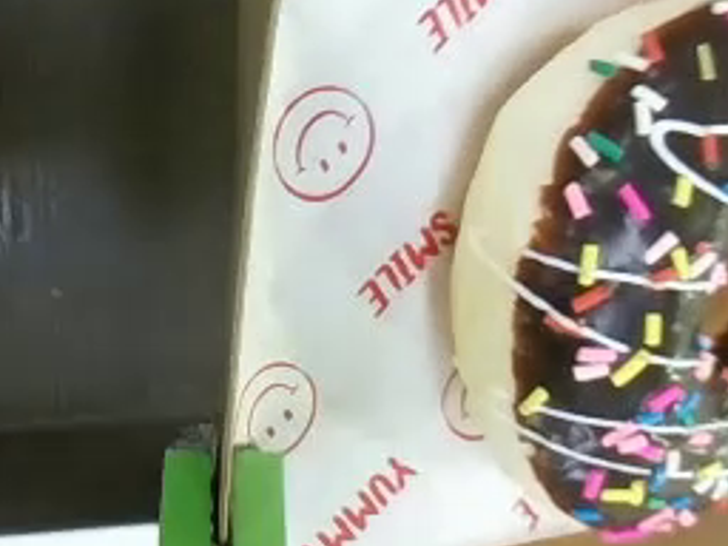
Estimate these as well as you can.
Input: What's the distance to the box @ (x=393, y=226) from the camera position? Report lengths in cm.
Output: 18.1 cm
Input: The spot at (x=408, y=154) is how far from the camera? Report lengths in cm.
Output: 17.8 cm
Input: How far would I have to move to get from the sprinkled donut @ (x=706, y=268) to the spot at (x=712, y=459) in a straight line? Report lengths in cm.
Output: 3.9 cm
